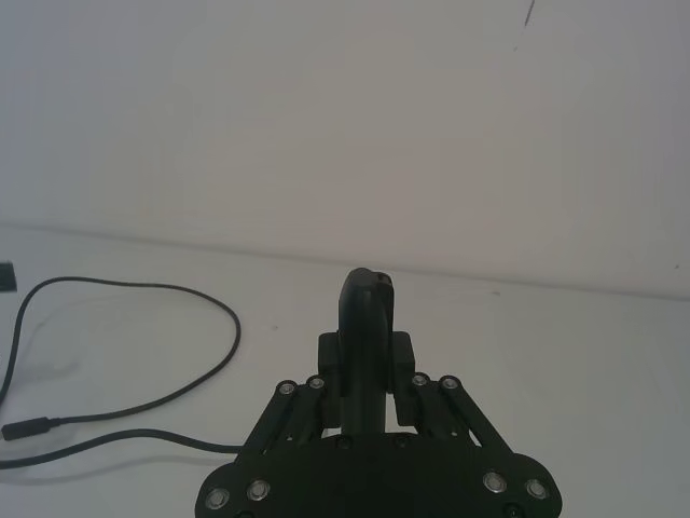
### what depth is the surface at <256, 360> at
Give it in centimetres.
Its depth is about 40 centimetres.

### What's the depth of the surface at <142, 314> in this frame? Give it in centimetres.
47 centimetres or so.

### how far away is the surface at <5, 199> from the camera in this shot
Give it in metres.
The depth is 0.68 metres.

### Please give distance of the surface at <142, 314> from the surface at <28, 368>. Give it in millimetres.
That's roughly 112 millimetres.

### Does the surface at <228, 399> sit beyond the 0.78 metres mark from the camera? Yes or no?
No

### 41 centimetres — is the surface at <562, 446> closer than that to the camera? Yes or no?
Yes

